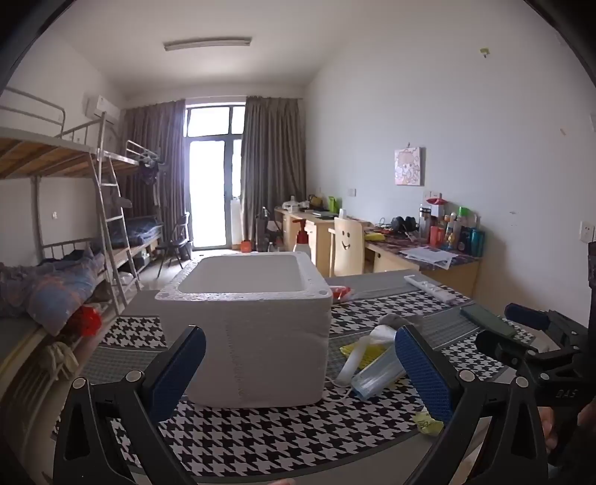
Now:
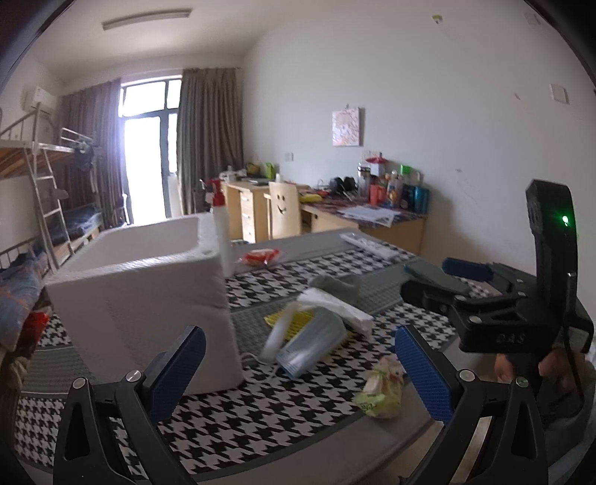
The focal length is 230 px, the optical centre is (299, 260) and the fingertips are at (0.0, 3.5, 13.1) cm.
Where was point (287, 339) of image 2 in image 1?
[361, 367]
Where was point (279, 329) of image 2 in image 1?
[353, 359]
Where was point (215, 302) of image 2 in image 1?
[322, 332]
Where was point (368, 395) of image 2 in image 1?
[426, 414]
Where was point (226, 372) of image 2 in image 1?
[311, 390]
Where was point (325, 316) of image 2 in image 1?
[394, 351]
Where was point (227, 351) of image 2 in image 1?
[318, 373]
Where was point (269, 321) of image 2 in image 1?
[344, 351]
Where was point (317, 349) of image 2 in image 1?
[386, 377]
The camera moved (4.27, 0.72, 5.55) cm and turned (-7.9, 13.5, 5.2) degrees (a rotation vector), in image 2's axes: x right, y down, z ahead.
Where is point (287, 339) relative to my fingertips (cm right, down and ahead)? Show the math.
Match in image 1: (361, 367)
Lens distortion: too large to triangulate
Estimated depth ≈ 29.8 cm
Right of the camera ≈ -1.6 cm
Down from the camera ≈ 10.7 cm
Offset = (right, down, depth) - fingertips = (-1.6, 10.7, 29.8) - (0.0, 3.5, 13.1) = (-1.6, 7.2, 16.7) cm
Between the fingers? no
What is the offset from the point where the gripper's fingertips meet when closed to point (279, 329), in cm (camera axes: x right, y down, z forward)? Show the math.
Match in image 1: (353, 359)
Lens distortion: too large to triangulate
Estimated depth ≈ 30.1 cm
Right of the camera ≈ -2.7 cm
Down from the camera ≈ 9.4 cm
Offset = (right, down, depth) - fingertips = (-2.7, 9.4, 30.1) - (0.0, 3.5, 13.1) = (-2.7, 5.9, 17.0) cm
Between the fingers? no
